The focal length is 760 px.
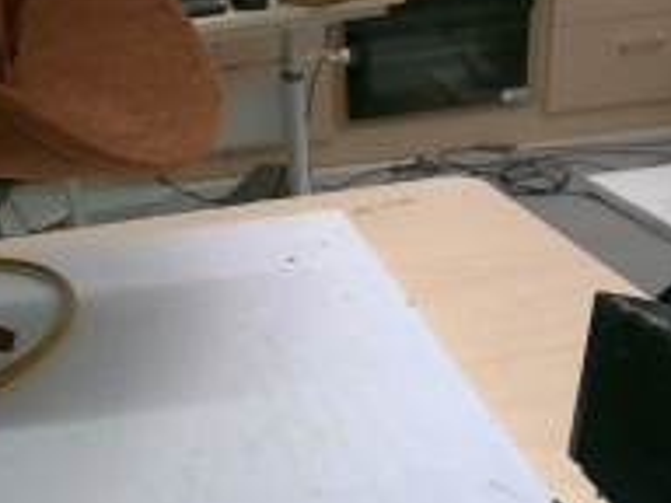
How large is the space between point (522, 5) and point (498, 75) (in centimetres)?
22.5

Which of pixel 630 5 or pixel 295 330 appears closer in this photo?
pixel 295 330

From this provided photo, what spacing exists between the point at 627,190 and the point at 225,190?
3.753 ft

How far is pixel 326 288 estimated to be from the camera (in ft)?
1.147

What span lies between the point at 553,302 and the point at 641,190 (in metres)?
1.985

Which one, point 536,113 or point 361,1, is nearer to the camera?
point 361,1

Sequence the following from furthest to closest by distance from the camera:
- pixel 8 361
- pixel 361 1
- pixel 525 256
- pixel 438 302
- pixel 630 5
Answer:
1. pixel 630 5
2. pixel 361 1
3. pixel 525 256
4. pixel 438 302
5. pixel 8 361

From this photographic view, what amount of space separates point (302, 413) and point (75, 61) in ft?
0.657

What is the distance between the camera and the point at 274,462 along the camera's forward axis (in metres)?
0.235

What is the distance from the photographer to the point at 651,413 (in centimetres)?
9.4

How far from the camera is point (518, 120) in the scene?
9.105ft

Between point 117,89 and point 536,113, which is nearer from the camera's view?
point 117,89

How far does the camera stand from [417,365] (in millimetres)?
285

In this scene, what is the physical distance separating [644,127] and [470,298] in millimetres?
2711

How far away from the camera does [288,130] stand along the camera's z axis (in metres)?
1.960

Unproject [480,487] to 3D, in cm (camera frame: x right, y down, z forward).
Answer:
(4.0, 6.7, 22.2)

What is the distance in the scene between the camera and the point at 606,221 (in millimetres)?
2107

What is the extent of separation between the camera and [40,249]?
1.358ft

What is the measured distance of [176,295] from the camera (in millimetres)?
351

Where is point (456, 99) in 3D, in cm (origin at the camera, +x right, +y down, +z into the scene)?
(39.3, -51.6, 276.3)

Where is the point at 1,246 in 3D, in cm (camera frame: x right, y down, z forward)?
(-19.6, -0.4, 42.2)

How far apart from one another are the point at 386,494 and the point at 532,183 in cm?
230.1

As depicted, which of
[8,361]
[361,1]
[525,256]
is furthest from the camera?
[361,1]
